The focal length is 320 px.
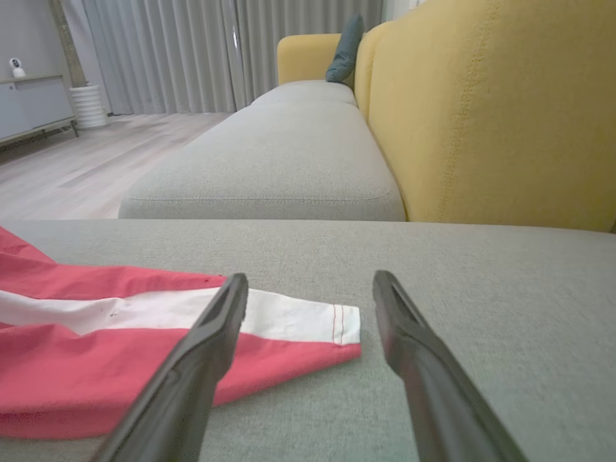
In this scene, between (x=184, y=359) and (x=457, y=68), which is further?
(x=457, y=68)

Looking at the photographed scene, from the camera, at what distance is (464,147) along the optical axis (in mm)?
464

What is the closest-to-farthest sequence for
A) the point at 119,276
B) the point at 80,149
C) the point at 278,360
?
the point at 278,360 → the point at 119,276 → the point at 80,149

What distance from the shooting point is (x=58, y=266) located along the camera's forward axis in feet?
0.78

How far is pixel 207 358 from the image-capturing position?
0.252 ft

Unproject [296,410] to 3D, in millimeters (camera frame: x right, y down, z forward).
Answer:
(-6, 101, 170)

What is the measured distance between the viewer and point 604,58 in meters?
0.39

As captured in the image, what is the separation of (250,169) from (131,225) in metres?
0.28

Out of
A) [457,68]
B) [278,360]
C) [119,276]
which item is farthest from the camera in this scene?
[457,68]

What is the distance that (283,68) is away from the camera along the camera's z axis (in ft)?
8.52

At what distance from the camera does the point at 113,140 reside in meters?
2.56

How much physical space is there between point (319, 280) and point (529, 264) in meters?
0.20

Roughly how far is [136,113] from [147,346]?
421.6cm

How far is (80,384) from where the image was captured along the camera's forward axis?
163 millimetres

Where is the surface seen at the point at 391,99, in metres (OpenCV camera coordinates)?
(0.225, -0.356, 0.887)

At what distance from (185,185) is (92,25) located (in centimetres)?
393.7

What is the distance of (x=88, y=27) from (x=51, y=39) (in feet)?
2.01

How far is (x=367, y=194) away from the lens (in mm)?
584

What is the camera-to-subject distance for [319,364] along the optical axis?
0.19 m

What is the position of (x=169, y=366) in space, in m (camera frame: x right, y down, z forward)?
(-0.032, 0.031, 0.071)

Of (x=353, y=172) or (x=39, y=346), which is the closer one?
(x=39, y=346)

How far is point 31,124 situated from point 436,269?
3034 mm

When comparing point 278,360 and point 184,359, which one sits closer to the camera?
point 184,359
